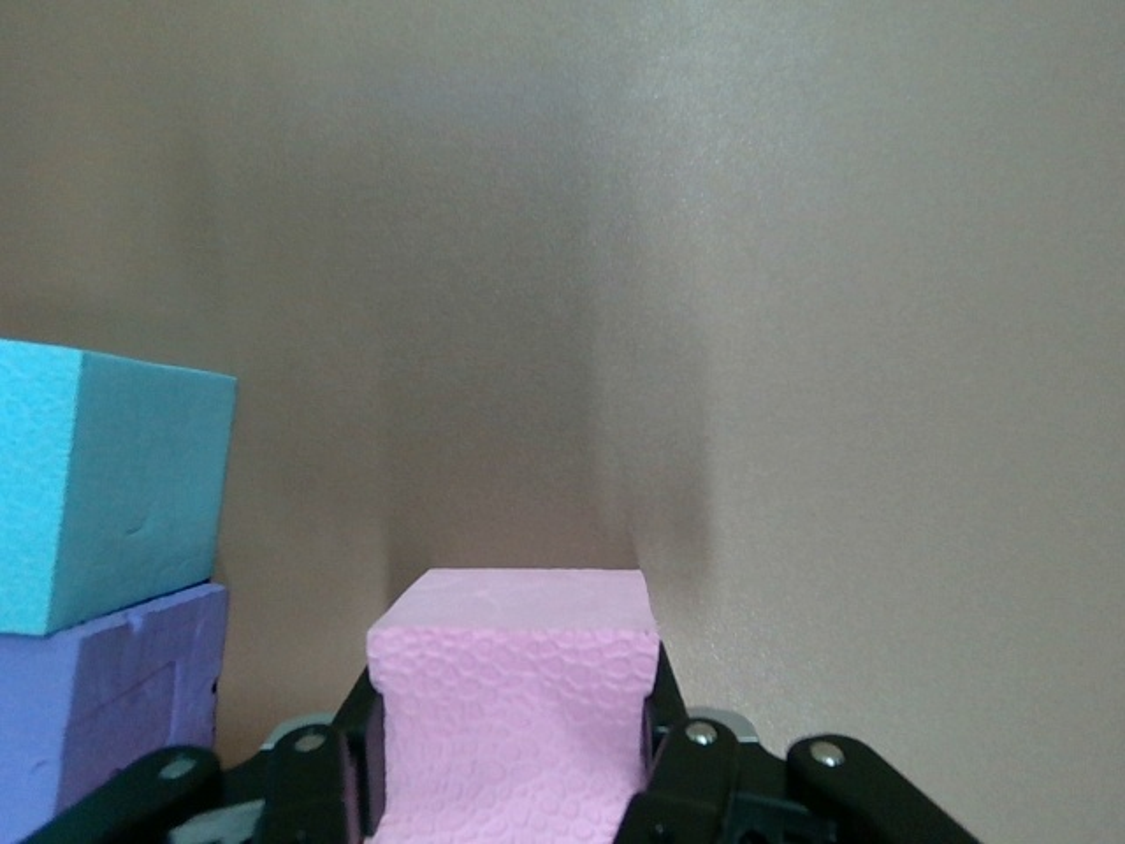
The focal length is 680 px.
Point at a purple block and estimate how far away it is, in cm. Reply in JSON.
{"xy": [111, 690], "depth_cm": 15.0}
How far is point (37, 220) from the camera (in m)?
0.203
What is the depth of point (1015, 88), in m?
0.196
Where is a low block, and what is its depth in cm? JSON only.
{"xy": [514, 677], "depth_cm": 12.6}
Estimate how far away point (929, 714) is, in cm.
18.8
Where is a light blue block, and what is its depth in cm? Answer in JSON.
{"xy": [115, 443], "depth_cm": 15.1}
